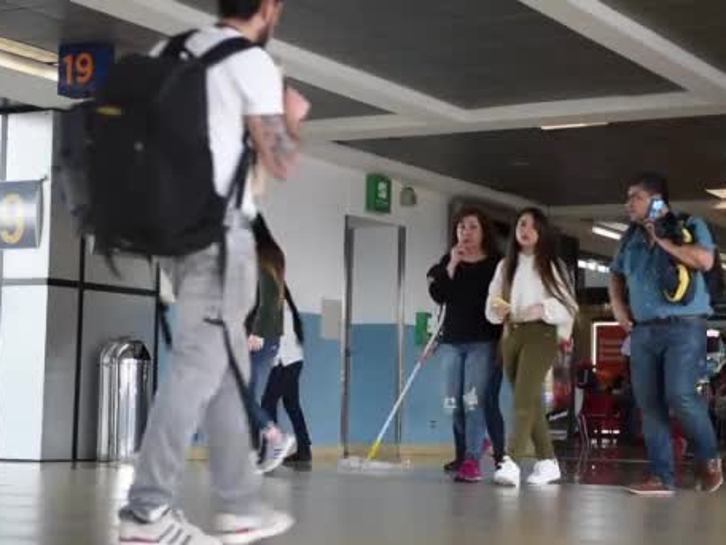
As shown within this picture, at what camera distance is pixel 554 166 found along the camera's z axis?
1614 centimetres

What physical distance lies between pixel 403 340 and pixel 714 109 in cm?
573

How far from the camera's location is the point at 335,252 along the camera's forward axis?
15.6m

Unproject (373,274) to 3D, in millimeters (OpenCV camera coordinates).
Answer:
(123, 28, 16985)

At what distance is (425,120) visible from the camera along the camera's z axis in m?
13.2

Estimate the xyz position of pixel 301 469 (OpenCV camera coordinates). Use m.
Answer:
(-0.44, 1.40, 10.17)

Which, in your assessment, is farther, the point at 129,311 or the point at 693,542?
the point at 129,311

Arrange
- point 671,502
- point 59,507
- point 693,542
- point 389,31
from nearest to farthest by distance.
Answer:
point 693,542, point 59,507, point 671,502, point 389,31

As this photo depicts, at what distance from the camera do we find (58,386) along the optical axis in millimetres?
12220

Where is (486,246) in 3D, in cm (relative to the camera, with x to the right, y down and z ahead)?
(75, -16, 864)

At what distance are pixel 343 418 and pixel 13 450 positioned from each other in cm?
461

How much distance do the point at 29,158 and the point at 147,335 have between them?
1914 millimetres

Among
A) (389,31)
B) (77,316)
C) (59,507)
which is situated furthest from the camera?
(77,316)

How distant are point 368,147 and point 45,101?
3964 mm

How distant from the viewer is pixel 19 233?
12.3 metres

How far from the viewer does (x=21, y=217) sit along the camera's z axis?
40.4ft

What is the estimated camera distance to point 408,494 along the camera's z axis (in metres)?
6.84

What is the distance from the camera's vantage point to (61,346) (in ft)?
40.2

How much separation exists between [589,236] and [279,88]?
731 inches

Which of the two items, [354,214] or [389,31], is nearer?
[389,31]

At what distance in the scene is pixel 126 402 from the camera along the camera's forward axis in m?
12.1

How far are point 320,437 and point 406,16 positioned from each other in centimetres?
649

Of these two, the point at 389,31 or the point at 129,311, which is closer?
the point at 389,31
